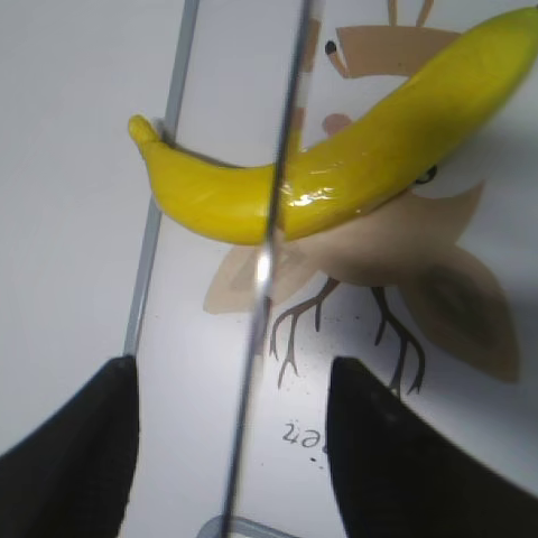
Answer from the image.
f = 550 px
The distance between the lens and the banana at pixel (342, 178) is 221 mm.
Along the gripper's pointing direction, the blade at pixel (267, 258) lies ahead of the fingertips by 145 mm.
Relative to the gripper, the blade at pixel (267, 258) is on the right.
I need to move sideways to line up with the banana at pixel (342, 178), and the move is 46 mm to the right.
